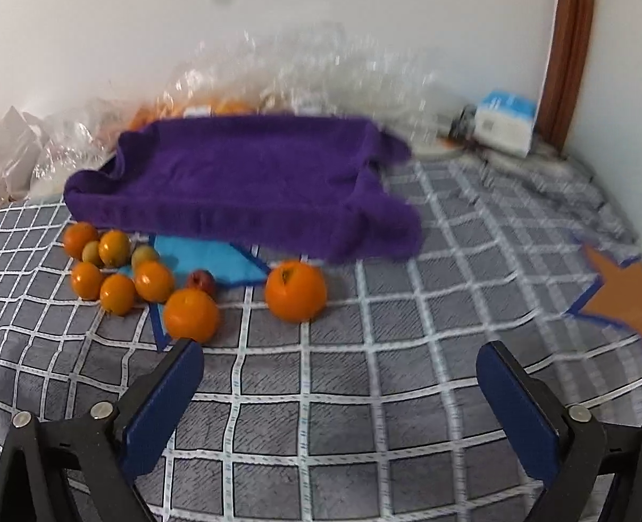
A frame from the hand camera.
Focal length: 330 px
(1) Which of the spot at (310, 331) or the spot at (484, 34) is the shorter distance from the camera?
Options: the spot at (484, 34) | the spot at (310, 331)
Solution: the spot at (310, 331)
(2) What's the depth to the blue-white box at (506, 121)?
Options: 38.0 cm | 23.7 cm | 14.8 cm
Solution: 38.0 cm
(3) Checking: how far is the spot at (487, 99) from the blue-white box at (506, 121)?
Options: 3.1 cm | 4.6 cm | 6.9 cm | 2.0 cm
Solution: 6.9 cm
